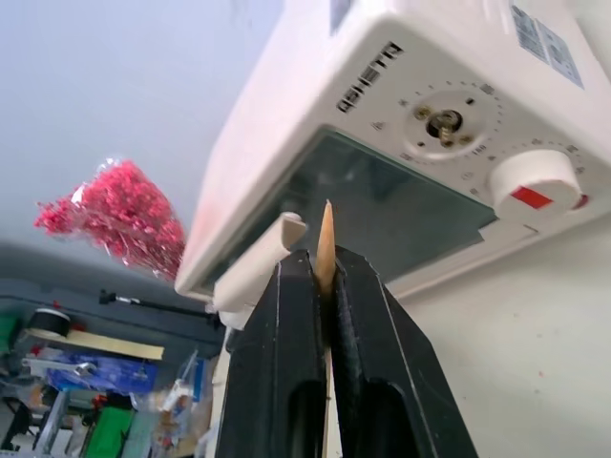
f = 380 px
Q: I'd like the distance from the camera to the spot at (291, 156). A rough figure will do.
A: 20cm.
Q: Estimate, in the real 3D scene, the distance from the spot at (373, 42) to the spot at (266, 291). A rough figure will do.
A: 12cm.
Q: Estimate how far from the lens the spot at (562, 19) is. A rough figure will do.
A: 23cm.
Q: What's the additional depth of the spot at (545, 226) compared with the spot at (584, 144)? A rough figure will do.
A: 5cm.
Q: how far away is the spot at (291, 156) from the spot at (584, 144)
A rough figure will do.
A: 14cm.
